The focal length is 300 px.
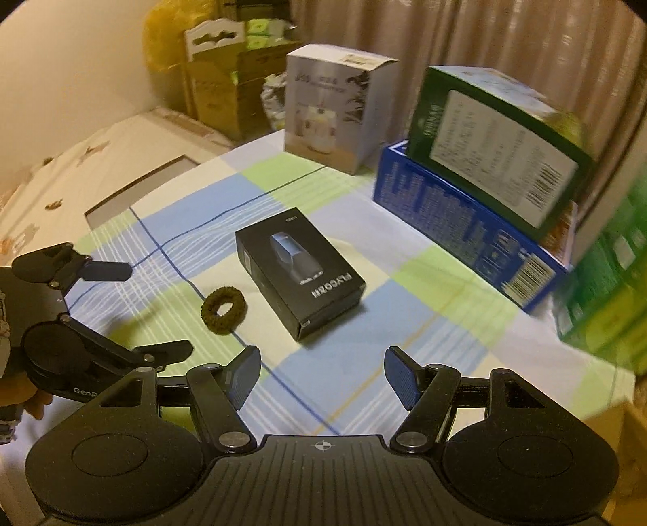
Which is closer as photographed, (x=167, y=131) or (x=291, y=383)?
(x=291, y=383)

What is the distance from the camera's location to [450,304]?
32.9cm

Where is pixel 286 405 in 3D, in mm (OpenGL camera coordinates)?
(-32, -109, -251)

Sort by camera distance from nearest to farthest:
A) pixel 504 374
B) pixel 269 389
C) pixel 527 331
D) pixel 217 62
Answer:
pixel 504 374, pixel 269 389, pixel 527 331, pixel 217 62

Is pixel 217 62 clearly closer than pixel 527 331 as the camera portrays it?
No

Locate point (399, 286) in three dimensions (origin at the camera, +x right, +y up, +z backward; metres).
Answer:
(0.089, -0.006, -0.339)

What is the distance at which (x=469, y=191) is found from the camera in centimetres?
31.4

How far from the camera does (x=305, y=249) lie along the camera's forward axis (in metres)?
0.30

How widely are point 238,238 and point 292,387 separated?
15.8 centimetres

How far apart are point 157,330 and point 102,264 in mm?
94

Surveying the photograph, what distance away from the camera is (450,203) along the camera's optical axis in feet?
1.11

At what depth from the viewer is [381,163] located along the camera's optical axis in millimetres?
380

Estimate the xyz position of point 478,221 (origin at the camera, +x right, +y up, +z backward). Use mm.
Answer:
(186, 71, -322)

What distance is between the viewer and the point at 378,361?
28.4 centimetres

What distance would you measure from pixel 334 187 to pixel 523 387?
0.41m

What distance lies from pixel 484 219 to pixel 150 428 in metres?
0.36

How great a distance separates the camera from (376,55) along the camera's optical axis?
1.207ft

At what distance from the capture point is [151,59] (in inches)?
38.34

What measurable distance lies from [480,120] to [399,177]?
5.49 inches

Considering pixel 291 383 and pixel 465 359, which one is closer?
pixel 291 383

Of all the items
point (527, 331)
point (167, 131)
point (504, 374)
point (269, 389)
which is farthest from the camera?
point (167, 131)

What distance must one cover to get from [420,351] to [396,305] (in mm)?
57

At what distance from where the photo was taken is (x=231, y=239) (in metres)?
0.36
